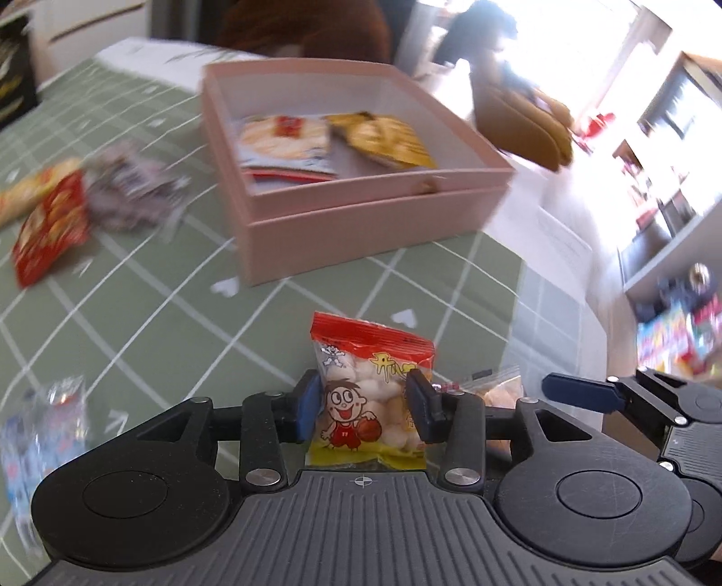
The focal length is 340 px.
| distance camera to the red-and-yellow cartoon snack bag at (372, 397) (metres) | 0.141 |
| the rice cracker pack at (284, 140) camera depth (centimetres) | 25.1 |
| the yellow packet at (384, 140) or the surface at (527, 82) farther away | surface at (527, 82) |
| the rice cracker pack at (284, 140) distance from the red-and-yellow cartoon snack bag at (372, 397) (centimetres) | 21.5 |
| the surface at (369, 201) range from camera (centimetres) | 18.2 |
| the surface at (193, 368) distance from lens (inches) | 6.2 |
